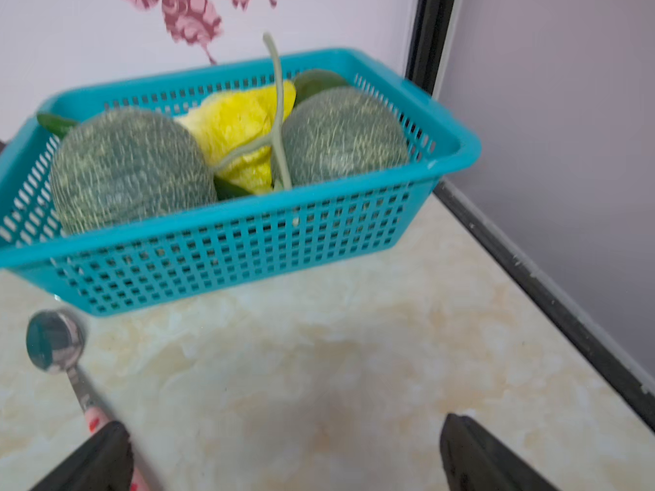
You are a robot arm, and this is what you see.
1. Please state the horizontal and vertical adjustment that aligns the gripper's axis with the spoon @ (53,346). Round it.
left: 7 inches, then down: 3 inches
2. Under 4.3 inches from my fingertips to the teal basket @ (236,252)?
no
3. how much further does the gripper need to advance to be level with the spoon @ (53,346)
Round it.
5 inches
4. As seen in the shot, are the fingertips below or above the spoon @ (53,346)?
below
